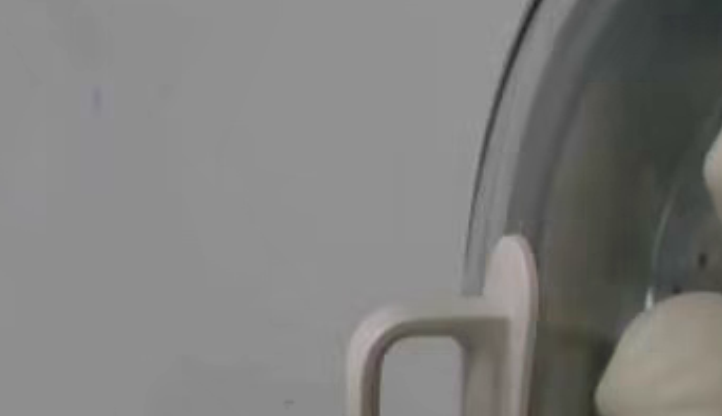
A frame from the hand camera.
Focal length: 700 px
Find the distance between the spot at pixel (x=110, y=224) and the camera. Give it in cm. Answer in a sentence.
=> The distance between the lens and the spot at pixel (x=110, y=224) is 50.3 cm.
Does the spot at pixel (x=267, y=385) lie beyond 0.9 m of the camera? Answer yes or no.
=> No
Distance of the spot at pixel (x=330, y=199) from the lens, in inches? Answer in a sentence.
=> Measured from the camera, the spot at pixel (x=330, y=199) is 20.3 in away.
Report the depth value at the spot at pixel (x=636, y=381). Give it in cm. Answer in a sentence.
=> Measured from the camera, the spot at pixel (x=636, y=381) is 24.8 cm away.
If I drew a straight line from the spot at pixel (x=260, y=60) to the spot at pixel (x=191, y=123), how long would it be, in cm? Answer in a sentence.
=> The estimated distance from the spot at pixel (x=191, y=123) to the spot at pixel (x=260, y=60) is 6.7 cm.
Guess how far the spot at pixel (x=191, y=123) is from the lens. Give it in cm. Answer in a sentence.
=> The z-distance from the camera to the spot at pixel (x=191, y=123) is 50.3 cm.
